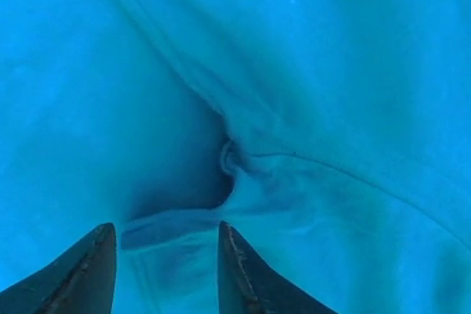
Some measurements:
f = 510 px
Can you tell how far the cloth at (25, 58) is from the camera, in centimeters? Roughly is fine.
approximately 14 cm

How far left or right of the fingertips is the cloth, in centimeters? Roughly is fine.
left 4 cm

